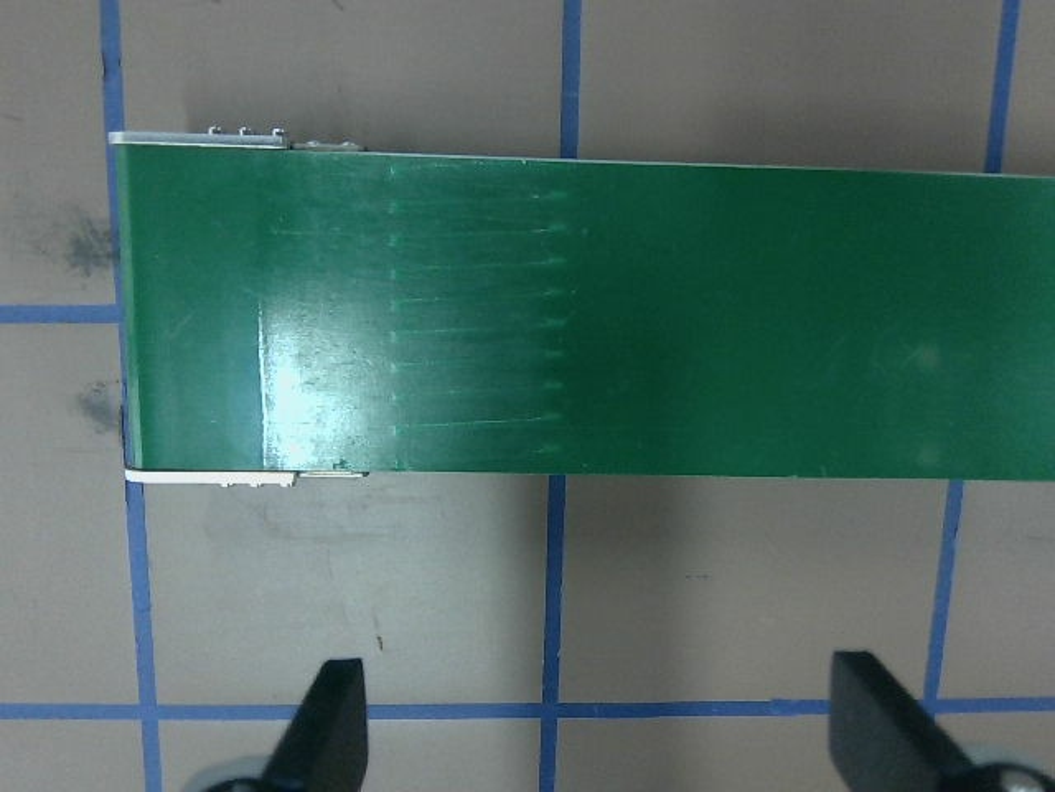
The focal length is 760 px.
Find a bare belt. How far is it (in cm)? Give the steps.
Pixel: (577, 315)
Edges: (582, 472), (586, 162)
Span in the image = √((586 − 582)² + (472 − 162)²) = 310 px
Actual span ≈ 14.8 cm
Depth = focal length × actual span ÷ span in the image = 760 × 14.8 ÷ 310 = 36.3 cm
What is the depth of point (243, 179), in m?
0.35
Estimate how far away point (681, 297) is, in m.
0.37
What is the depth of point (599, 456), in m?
0.38
